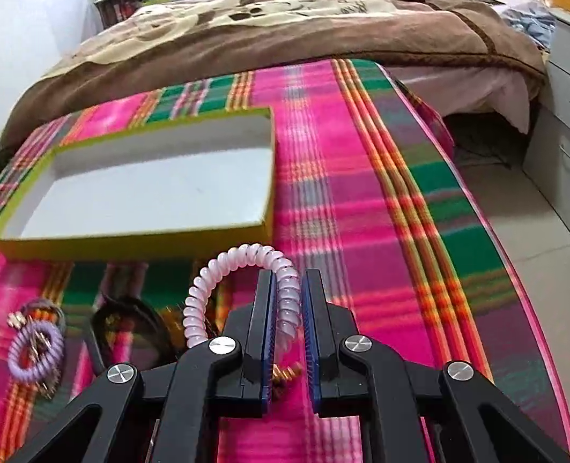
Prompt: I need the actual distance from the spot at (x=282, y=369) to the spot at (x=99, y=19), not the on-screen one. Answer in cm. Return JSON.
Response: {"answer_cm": 296.9}

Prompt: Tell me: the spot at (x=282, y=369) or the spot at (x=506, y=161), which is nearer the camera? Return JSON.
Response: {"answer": "spot at (x=282, y=369)"}

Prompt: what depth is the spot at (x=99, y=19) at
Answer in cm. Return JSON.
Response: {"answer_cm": 197.5}

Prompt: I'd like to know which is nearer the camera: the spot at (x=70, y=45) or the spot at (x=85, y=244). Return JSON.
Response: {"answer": "spot at (x=85, y=244)"}

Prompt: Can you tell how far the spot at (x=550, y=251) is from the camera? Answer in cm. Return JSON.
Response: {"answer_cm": 71.4}

